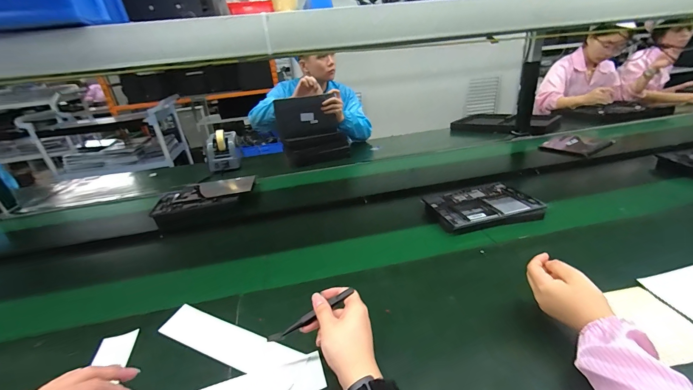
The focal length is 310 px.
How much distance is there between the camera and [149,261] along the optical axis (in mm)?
783

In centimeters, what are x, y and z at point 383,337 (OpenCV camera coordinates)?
(5.8, 22.2, 48.2)

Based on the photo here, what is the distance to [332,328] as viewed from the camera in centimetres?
38.5

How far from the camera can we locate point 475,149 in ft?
4.091

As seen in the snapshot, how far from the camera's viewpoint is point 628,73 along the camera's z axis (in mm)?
1777

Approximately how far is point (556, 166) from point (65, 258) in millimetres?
1449

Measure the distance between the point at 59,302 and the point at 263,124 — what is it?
919 millimetres

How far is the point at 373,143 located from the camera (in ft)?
5.177

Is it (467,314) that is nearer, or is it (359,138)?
(467,314)

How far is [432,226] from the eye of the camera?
75.1 centimetres

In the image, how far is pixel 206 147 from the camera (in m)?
1.289

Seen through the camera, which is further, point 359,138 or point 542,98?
point 542,98

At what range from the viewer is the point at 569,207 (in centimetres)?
75.5

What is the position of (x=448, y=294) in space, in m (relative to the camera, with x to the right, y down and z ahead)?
(0.179, 0.174, 0.542)

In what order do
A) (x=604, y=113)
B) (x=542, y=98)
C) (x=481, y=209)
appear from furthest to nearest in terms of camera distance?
(x=542, y=98) > (x=604, y=113) > (x=481, y=209)

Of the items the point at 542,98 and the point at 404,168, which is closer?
the point at 404,168

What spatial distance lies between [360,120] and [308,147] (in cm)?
34.2

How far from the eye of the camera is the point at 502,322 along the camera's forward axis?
18.86 inches

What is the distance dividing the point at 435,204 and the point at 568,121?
1.172m

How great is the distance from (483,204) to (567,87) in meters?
1.384

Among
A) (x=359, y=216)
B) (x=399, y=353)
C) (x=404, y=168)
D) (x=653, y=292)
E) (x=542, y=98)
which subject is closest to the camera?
(x=399, y=353)

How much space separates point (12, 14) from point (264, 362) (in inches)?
20.22

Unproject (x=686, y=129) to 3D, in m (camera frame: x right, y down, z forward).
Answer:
(1.386, -0.267, 1.258)
